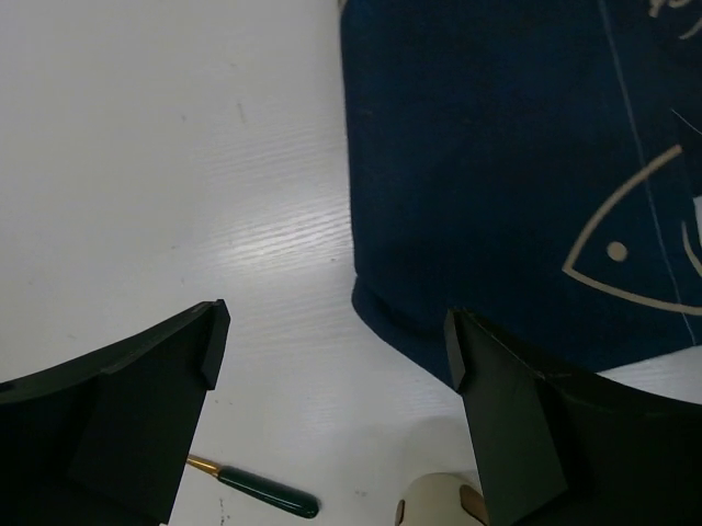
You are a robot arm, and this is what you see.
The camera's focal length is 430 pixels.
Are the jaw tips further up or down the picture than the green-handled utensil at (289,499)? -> Up.
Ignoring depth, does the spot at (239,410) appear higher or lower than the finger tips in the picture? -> Lower.
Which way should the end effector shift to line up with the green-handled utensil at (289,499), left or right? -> Left.
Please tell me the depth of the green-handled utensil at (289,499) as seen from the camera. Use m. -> 0.329 metres.
